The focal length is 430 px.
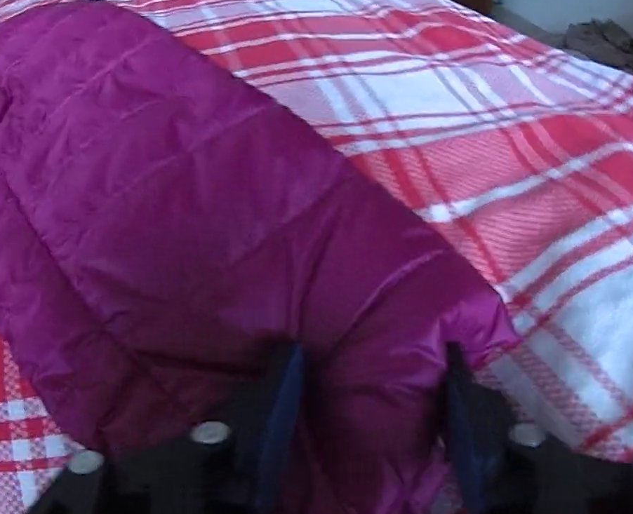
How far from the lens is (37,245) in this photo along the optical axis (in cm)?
13.4

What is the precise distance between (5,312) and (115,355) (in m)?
0.055

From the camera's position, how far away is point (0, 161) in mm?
164

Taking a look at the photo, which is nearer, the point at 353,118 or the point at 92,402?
the point at 92,402

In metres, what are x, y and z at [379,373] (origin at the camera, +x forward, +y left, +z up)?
(0.101, -0.015, -0.028)

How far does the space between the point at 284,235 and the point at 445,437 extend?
0.070 meters

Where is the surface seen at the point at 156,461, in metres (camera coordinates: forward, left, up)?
(0.073, 0.032, -0.039)

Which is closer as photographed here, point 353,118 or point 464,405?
point 464,405

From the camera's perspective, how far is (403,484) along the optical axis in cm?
9.0

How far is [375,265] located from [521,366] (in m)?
0.053

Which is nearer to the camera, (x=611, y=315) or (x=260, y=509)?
(x=260, y=509)

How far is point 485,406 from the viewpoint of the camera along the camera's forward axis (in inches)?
3.32

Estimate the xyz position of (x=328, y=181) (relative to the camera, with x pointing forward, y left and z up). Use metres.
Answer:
(0.131, -0.003, 0.023)

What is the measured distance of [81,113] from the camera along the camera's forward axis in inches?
6.49

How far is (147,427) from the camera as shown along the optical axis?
98 millimetres

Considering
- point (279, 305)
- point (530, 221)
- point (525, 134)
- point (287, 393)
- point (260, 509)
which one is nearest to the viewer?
point (260, 509)

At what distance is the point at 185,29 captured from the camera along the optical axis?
279mm

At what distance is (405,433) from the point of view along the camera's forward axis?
0.095 meters

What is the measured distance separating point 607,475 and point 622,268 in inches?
3.24

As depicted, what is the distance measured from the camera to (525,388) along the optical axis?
10.8cm

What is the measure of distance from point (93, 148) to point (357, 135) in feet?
0.360

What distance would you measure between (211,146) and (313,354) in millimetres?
78

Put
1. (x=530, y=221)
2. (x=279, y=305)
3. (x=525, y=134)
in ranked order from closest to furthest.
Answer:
(x=279, y=305) → (x=530, y=221) → (x=525, y=134)
